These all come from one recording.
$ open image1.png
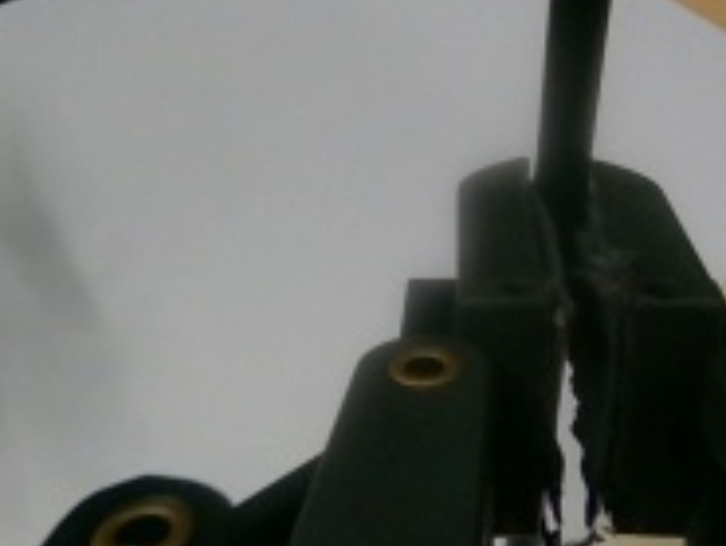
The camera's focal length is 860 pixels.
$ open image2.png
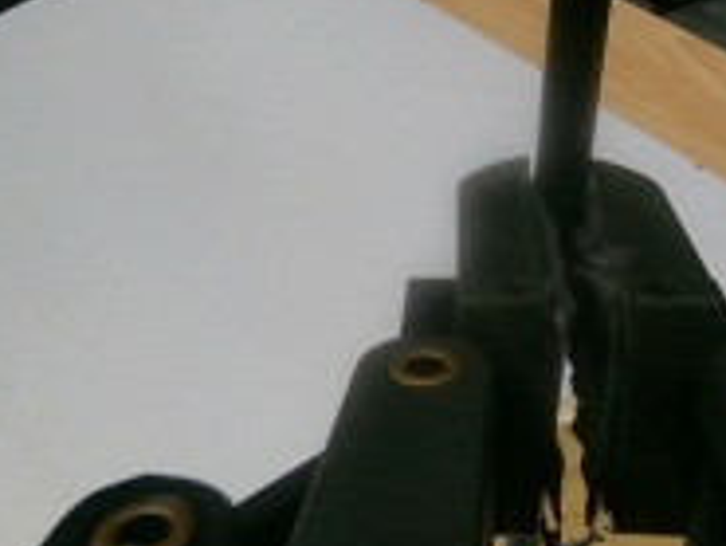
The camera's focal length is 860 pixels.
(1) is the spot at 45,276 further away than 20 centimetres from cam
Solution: Yep.
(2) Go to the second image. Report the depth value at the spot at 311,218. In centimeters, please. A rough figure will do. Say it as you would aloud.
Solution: Forty centimetres.
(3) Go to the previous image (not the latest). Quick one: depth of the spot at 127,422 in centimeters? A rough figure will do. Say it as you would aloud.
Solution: Thirty-five centimetres.
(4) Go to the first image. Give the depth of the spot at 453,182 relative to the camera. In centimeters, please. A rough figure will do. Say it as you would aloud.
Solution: Thirty-nine centimetres.
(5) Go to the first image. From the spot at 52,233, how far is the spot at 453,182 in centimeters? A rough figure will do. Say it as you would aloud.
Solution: Nineteen centimetres.
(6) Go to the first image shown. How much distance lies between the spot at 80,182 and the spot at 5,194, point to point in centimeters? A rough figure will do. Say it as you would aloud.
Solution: Four centimetres.
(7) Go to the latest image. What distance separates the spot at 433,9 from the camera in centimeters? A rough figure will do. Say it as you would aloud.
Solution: Forty-eight centimetres.
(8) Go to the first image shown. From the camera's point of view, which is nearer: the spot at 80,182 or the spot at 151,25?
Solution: The spot at 80,182.
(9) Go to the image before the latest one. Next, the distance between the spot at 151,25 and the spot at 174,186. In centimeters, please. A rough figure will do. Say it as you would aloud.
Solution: Fourteen centimetres.
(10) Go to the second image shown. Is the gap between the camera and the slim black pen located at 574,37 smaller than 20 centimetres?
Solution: Yep.
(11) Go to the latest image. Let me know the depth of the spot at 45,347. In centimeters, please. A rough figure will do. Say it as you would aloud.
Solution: Thirty-eight centimetres.
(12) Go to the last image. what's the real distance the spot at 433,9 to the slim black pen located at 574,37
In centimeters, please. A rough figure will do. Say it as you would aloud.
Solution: Forty-two centimetres.
